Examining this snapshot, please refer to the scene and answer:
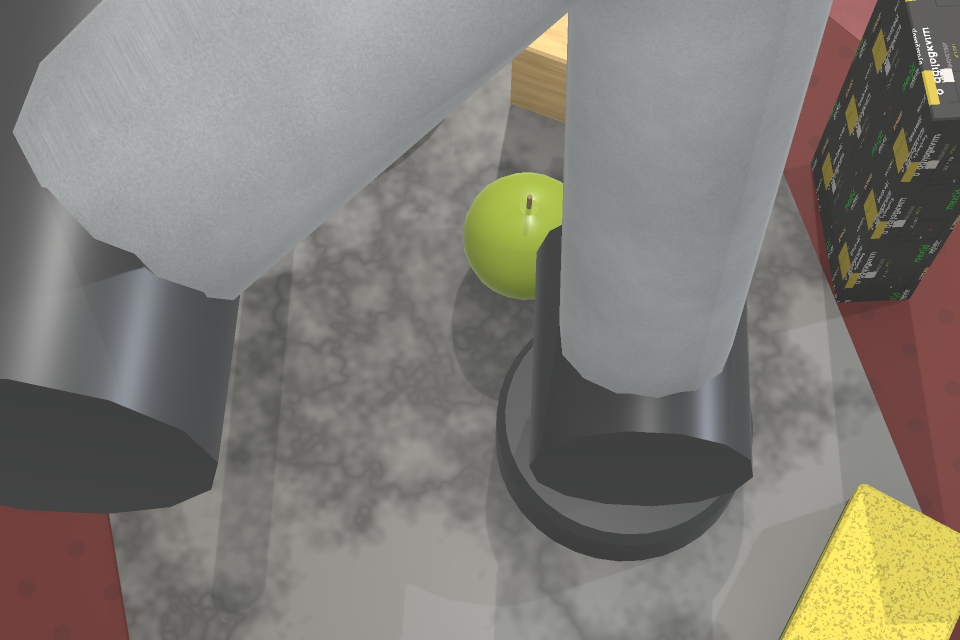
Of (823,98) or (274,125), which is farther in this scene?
(823,98)

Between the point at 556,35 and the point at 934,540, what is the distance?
31.4 centimetres

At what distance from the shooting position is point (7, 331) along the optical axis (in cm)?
30.2

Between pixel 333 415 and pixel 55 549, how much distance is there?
0.484 feet

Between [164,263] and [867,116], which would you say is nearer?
[164,263]

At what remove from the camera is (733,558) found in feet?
2.284

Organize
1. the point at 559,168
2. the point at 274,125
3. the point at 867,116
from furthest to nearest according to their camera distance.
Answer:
the point at 559,168 > the point at 867,116 > the point at 274,125

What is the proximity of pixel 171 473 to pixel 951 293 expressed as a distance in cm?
52.5

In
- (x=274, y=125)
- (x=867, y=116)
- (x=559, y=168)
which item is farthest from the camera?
(x=559, y=168)

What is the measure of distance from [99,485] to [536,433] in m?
0.270

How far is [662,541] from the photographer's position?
0.668 meters

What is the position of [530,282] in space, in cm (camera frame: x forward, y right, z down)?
(71.5, 2.5, -1.8)

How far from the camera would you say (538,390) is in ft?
1.999

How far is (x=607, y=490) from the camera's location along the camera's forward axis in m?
0.631

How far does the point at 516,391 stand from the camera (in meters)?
0.694

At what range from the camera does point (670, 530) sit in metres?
0.667

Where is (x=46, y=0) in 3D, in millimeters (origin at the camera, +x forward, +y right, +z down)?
(338, -101, -74)

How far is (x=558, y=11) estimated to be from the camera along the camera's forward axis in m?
0.314

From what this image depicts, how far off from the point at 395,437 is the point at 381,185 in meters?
0.145

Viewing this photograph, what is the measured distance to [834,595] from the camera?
2.176 feet

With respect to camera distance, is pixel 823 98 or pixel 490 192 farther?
pixel 823 98

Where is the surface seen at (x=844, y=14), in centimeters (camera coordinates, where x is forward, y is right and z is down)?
(198.5, 49.8, -41.7)

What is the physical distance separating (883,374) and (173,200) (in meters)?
0.508
